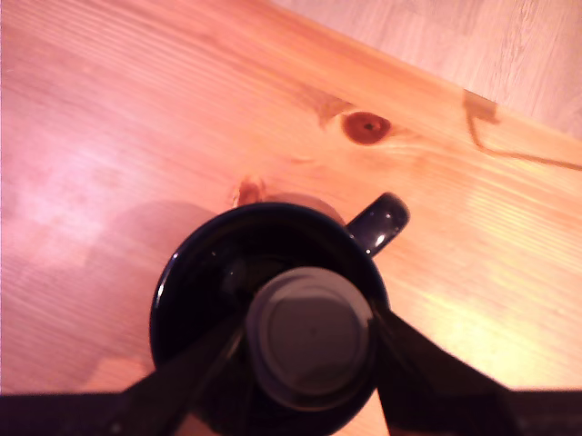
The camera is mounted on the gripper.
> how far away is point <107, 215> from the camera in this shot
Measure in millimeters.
231 millimeters
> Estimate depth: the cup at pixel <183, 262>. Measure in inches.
5.6 inches
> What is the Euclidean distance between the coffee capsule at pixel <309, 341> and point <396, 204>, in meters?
0.081 meters
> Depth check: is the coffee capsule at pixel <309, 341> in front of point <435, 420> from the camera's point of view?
no
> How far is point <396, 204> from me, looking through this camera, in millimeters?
164 millimeters
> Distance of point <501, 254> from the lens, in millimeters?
250 millimeters
